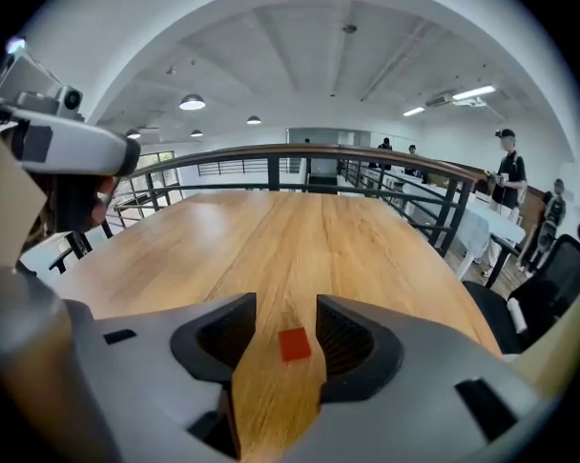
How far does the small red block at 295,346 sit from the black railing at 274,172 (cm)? 82.7 centimetres
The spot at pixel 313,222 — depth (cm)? 42.2 centimetres
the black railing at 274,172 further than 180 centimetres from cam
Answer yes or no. no
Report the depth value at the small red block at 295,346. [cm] 13.2 centimetres
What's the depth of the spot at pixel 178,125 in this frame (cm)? 420.2 centimetres
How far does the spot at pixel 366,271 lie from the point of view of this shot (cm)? 24.5 centimetres
